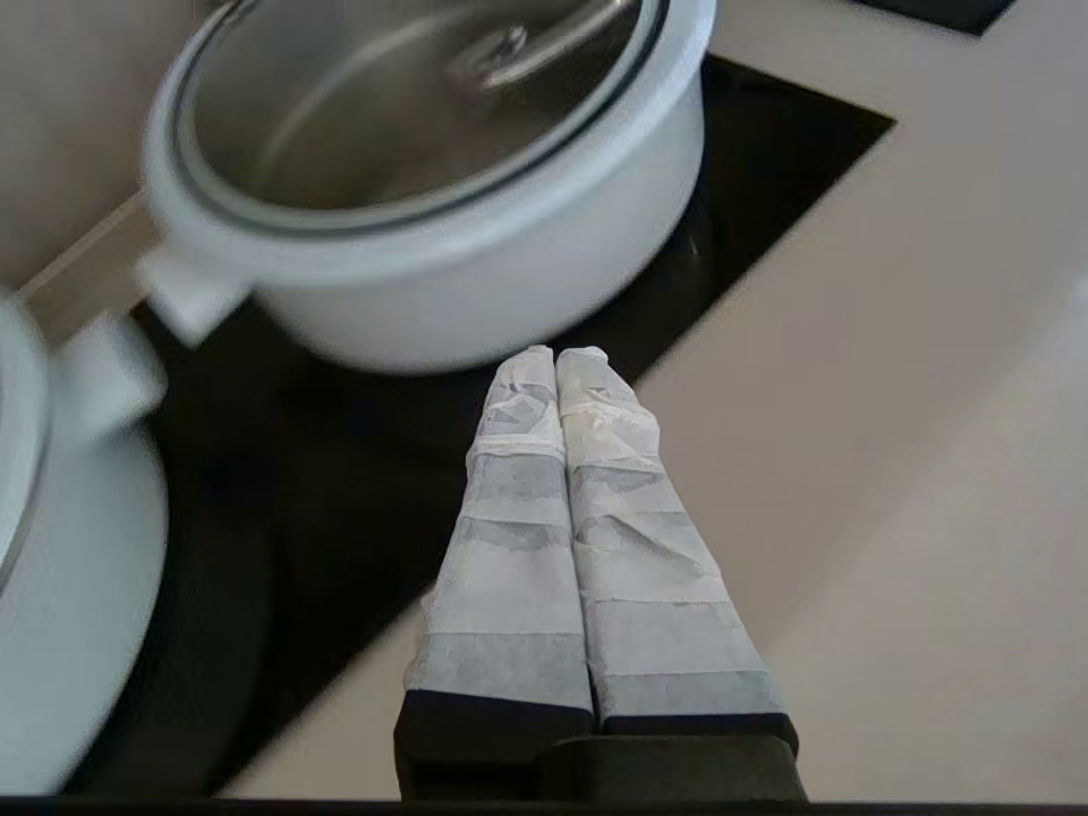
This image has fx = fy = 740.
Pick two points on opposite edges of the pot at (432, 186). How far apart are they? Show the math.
Real size ≈ 30.7 cm
Edges: (145, 186), (691, 186)
Size in the image = 691 − 145 = 546 px
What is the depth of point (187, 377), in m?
0.498
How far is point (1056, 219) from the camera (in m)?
0.408
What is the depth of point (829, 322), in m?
0.409
